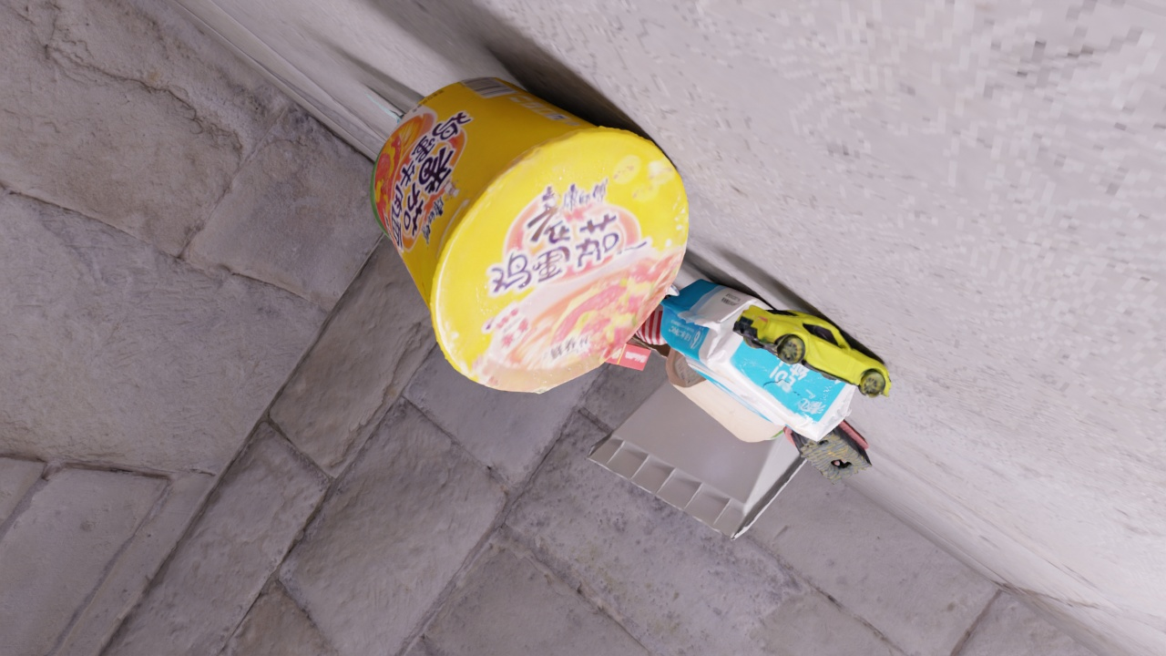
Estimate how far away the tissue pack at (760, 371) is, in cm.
61.2
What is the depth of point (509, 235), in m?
0.365
